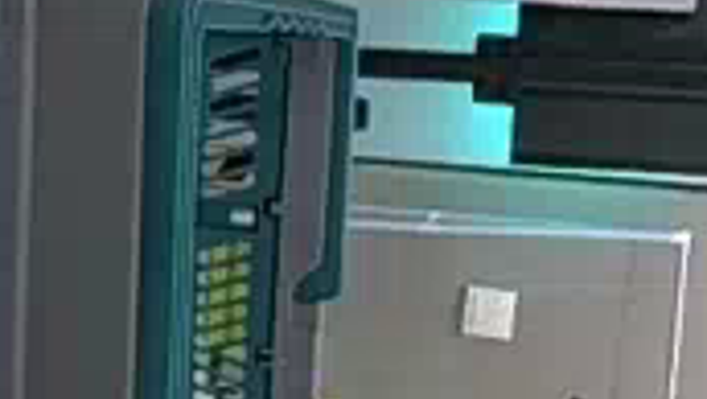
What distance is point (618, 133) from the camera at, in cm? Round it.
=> 152
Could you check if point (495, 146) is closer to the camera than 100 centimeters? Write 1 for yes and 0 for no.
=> 0
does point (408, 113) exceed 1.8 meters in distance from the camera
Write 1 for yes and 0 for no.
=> 1
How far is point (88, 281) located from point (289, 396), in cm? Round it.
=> 33
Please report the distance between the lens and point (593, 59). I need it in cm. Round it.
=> 143
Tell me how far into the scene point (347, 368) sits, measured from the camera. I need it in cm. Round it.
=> 238
